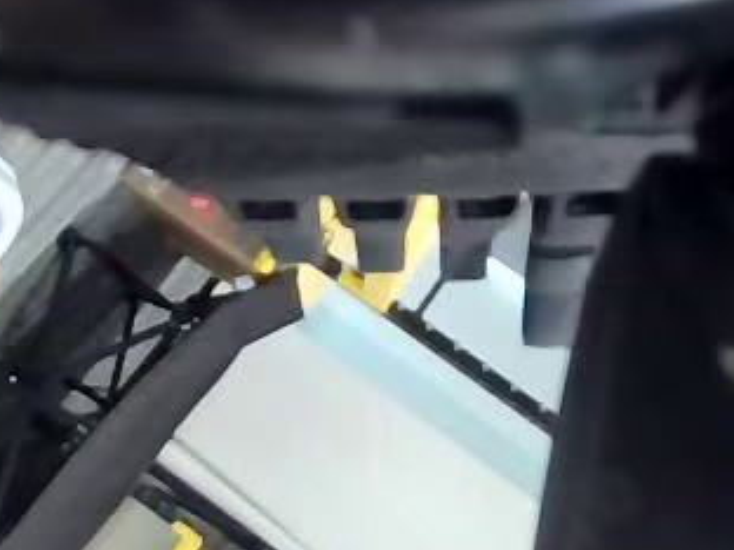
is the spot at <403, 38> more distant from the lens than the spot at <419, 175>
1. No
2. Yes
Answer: 1
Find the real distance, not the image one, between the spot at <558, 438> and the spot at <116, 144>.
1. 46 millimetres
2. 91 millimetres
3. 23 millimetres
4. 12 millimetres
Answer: 1
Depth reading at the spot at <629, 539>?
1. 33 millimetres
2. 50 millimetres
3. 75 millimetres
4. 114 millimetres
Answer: 2
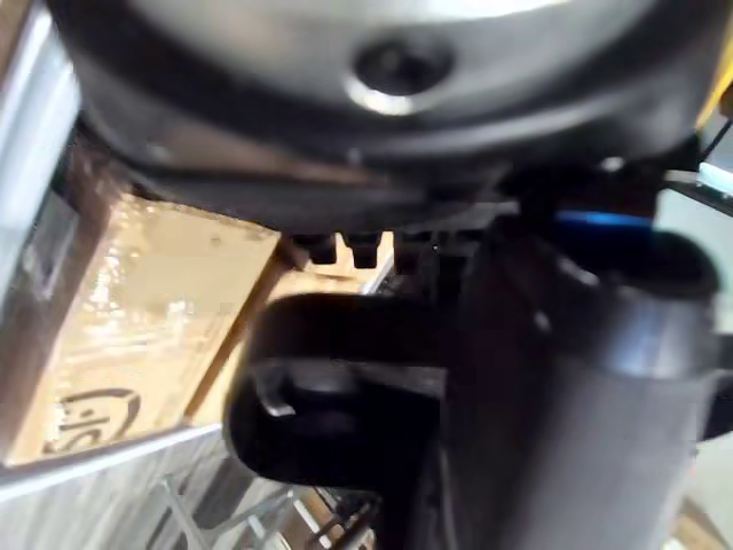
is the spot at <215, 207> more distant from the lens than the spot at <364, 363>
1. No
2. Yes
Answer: 1
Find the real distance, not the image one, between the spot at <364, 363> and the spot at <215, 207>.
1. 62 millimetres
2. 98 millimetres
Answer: 1
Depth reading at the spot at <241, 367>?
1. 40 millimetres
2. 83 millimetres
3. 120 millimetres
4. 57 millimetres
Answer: 3
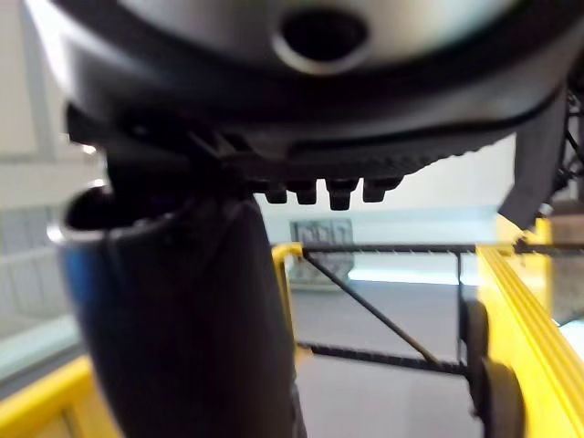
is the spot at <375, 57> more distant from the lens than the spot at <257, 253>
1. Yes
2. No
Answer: 2
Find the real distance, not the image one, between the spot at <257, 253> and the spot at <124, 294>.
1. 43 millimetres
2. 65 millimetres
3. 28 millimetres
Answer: 3
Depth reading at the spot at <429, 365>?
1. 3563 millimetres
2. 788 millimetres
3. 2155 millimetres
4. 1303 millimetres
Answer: 2
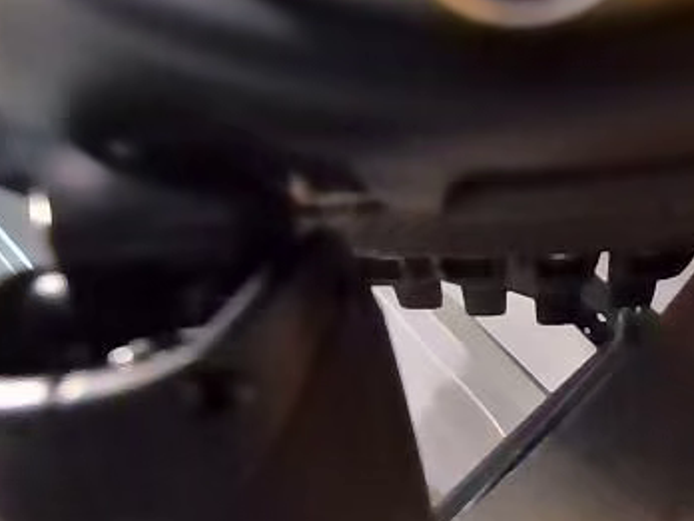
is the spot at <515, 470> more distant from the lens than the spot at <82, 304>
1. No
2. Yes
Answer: 2
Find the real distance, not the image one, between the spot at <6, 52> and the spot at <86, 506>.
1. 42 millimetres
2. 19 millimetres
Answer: 1
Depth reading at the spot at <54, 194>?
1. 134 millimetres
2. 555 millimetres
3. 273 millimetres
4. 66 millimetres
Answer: 4
